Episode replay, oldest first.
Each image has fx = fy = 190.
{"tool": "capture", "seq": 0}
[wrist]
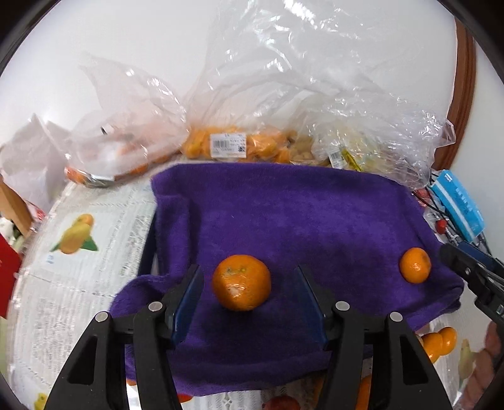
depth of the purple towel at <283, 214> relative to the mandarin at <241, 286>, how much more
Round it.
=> About 9 cm.
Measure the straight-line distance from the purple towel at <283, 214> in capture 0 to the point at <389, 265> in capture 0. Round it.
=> About 14 cm.
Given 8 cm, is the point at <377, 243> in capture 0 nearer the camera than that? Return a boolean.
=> False
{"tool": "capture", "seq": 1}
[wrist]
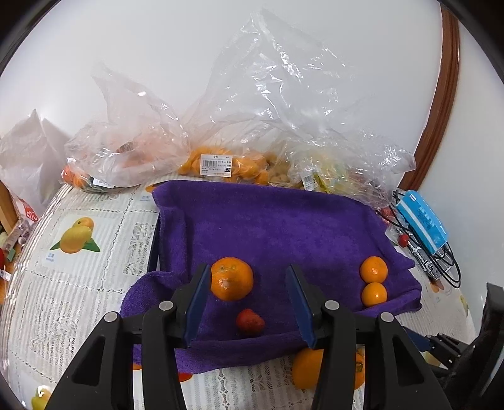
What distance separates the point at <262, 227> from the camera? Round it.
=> About 26 cm.
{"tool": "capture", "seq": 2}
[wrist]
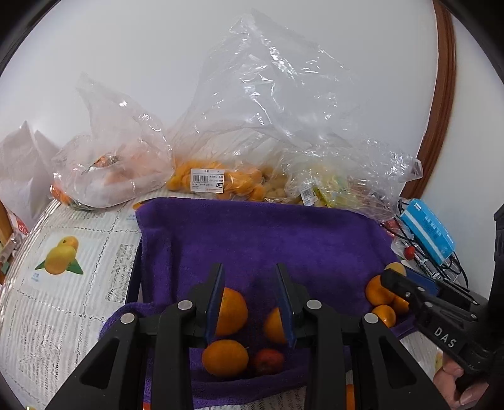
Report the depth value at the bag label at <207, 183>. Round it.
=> About 29 cm.
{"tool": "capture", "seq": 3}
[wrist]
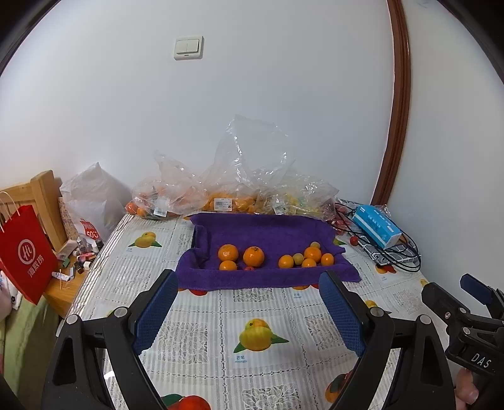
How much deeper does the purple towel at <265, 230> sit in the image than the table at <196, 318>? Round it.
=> About 23 cm.
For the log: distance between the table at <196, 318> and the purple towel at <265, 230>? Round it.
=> About 30 cm.
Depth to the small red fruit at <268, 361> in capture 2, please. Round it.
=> About 12 cm.
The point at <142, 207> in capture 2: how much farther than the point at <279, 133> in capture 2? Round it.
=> About 7 cm.
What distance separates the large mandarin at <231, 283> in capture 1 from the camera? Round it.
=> About 16 cm.
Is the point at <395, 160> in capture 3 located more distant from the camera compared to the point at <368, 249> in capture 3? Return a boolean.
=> True
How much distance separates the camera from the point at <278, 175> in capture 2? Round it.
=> About 29 cm.
